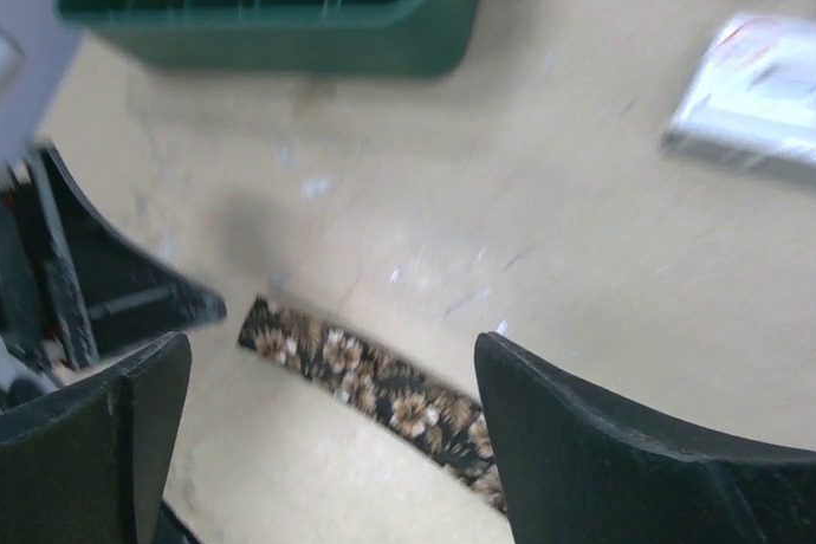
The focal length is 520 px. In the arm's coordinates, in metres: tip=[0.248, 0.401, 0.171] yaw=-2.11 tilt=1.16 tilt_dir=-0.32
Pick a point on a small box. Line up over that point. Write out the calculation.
Small box: at (761, 94)
Where the gripper would land: (463, 371)
Gap right in the picture ≈ 0.143 m
Gap up in the picture ≈ 0.112 m
Picture right, in the arm's axes = (cos(yaw), sin(yaw)) = (cos(-2.11), sin(-2.11)) = (-0.513, -0.858)
Picture up, in the arm's axes = (-sin(yaw), cos(yaw)) = (0.858, -0.513)
Move = gap right × picture right + gap up × picture up = 0.143 × (-0.513, -0.858) + 0.112 × (0.858, -0.513) = (0.023, -0.180) m
Goal = tip + move = (0.248, 0.401) + (0.023, -0.180) = (0.271, 0.221) m
Length of the move = √(0.023² + (-0.180)²) = 0.181 m
Lined up already (within 0.02 m)? 0.181 ≥ 0.02, so no
